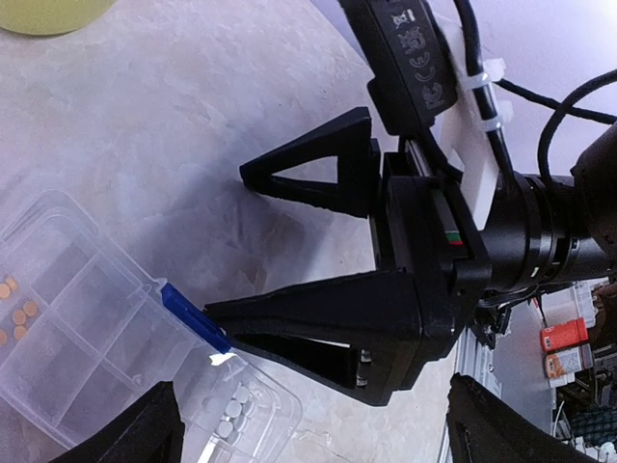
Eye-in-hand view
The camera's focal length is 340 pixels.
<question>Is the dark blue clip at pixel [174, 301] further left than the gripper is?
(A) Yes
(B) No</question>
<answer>A</answer>
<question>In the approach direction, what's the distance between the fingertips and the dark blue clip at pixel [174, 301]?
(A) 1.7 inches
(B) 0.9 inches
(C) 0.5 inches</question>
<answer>B</answer>
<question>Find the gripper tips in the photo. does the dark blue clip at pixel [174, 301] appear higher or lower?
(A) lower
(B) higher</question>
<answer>B</answer>
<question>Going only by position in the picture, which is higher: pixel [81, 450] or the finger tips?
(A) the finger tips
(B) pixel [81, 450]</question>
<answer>A</answer>
